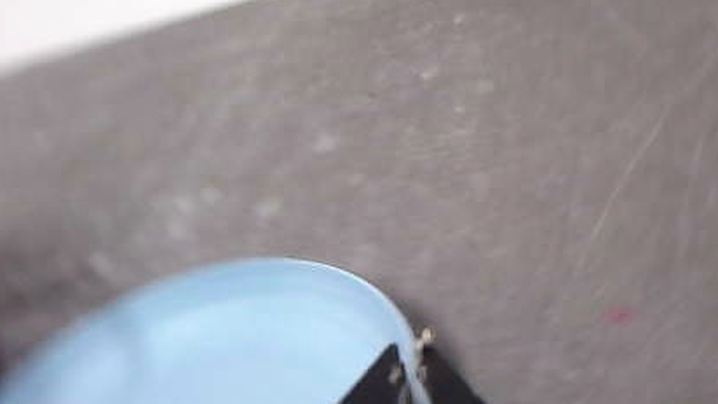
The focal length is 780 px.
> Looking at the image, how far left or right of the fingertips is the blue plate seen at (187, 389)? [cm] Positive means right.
-9.3
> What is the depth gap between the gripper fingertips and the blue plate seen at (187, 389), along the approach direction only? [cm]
16.6
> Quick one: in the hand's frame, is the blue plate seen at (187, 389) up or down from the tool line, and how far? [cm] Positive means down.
11.6
